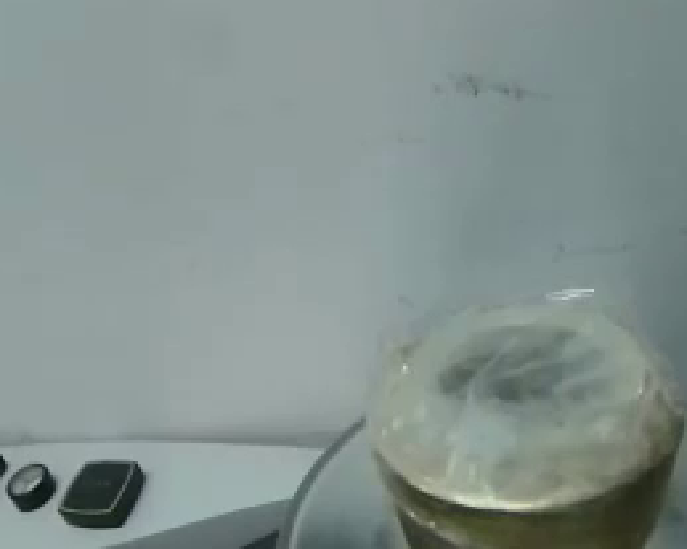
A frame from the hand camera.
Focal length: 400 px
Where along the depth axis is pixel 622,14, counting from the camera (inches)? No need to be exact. 11 inches
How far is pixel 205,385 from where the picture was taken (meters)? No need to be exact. 0.41 meters
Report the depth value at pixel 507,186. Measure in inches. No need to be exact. 13 inches
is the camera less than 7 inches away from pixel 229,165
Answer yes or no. no
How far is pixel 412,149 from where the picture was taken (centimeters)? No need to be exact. 33 centimeters
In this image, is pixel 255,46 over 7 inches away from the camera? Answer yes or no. yes
